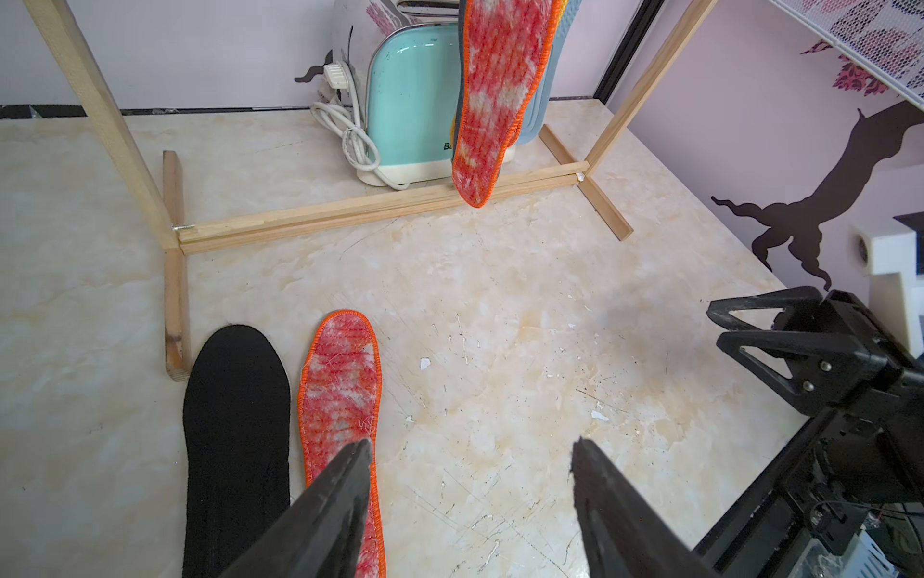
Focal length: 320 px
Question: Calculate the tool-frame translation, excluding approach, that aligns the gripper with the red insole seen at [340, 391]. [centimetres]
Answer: The gripper should go 11.9 centimetres left and 14.1 centimetres down.

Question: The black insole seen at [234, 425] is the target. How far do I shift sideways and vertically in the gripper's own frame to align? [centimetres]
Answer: Shift 19.5 centimetres left and 13.9 centimetres down.

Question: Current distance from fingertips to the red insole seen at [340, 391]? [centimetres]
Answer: Distance is 24.7 centimetres.

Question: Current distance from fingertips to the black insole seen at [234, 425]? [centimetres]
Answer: Distance is 27.1 centimetres.

